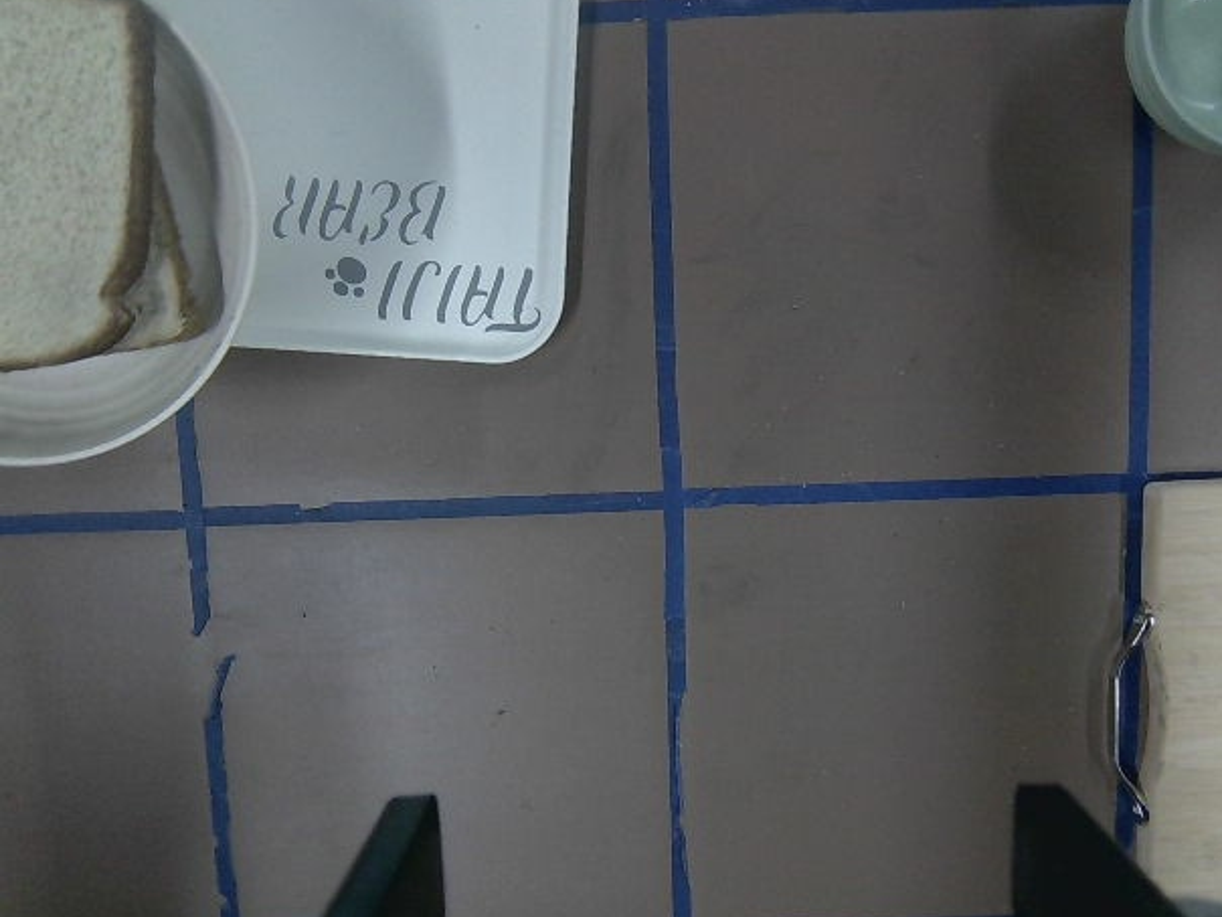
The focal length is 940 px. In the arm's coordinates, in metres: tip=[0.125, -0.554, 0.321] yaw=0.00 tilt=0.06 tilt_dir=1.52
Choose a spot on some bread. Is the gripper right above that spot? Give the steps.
Bread: pixel (73, 45)
Spot straight below the gripper: (675, 549)
Offset right in the image ≈ -0.232 m
Offset up in the image ≈ 0.217 m
Image right, in the arm's axes = (cos(yaw), sin(yaw)) = (cos(0.00), sin(0.00)) = (1.000, 0.000)
Image up, in the arm's axes = (-sin(yaw), cos(yaw)) = (0.000, 1.000)
Move = offset right * image right + offset up * image up = -0.232 * (1.000, 0.000) + 0.217 * (0.000, 1.000) = (-0.232, 0.217) m
New position = tip + move = (0.125, -0.554) + (-0.232, 0.217) = (-0.107, -0.337) m
Length of the move = sqrt((-0.232)^2 + 0.217^2) = 0.318 m
Lined up (within 0.02 m)? 0.318 >= 0.02, so no
